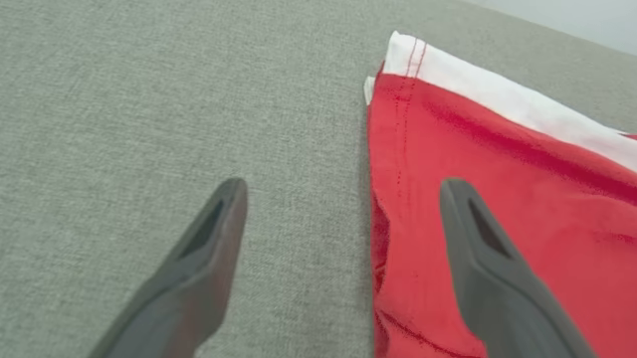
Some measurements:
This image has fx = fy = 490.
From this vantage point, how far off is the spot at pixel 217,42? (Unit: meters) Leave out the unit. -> 0.235
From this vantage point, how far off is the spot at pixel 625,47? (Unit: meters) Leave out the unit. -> 0.574
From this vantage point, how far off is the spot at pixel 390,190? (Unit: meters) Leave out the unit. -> 0.191
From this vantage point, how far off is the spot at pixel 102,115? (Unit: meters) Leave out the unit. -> 0.191
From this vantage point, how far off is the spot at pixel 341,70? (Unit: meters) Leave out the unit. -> 0.244
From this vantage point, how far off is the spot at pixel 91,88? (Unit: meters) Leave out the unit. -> 0.198
